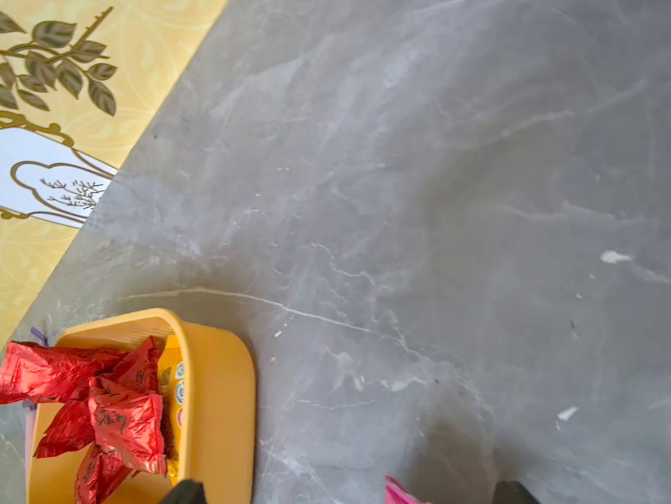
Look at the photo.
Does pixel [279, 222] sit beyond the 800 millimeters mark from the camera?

No

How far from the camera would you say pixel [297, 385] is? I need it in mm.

As far as I can tell, pixel [297, 385] is 262 millimeters from the camera.

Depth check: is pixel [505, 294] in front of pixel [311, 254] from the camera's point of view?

Yes

